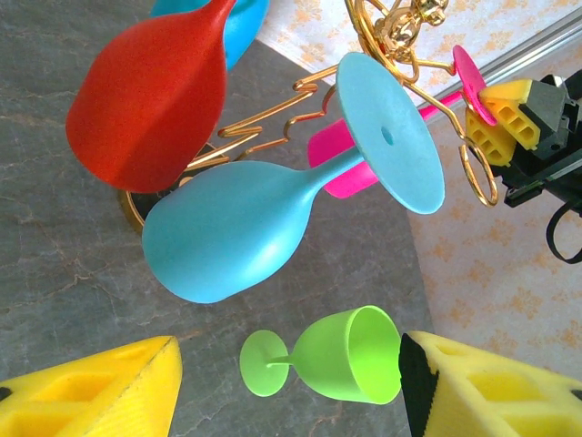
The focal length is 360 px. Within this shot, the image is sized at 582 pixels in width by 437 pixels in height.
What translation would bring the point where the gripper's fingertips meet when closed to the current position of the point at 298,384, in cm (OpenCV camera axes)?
(1.4, 17.6, 36.2)

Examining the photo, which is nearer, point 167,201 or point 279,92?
point 167,201

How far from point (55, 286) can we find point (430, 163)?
1.052 feet

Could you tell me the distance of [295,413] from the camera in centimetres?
43.7

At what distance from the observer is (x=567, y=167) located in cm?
28.7

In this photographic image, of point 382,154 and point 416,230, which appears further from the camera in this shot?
point 416,230

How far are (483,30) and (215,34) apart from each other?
0.717 meters

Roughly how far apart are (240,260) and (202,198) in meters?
0.041

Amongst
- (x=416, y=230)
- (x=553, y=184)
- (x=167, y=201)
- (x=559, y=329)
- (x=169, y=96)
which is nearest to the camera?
(x=169, y=96)

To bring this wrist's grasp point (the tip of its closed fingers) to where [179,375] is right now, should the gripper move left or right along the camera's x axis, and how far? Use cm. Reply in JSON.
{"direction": "left", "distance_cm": 2.9}

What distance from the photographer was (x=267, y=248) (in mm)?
195

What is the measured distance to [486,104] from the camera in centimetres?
30.7

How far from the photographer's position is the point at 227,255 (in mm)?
196

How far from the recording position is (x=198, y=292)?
0.734 ft

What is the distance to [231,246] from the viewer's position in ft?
0.635

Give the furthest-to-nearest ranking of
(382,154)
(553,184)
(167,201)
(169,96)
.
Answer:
(553,184) → (167,201) → (169,96) → (382,154)

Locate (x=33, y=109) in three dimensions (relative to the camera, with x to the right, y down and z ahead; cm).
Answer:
(-25.1, -10.8, 35.1)

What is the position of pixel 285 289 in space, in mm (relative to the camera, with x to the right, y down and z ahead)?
(-2, 96, 494)

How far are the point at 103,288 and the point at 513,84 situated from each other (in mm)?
410

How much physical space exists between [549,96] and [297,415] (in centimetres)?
42.6

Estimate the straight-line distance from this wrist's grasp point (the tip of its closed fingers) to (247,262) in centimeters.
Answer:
10.7

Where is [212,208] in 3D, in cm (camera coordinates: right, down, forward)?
(-4.1, -0.6, 19.6)

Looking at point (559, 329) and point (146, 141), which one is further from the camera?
point (559, 329)

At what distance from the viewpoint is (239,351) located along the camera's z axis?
16.31 inches

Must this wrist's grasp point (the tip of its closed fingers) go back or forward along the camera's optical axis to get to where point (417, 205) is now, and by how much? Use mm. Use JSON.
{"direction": "forward", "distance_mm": 45}

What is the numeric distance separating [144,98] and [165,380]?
15.3 centimetres

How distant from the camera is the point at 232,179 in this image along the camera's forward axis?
19.8 centimetres
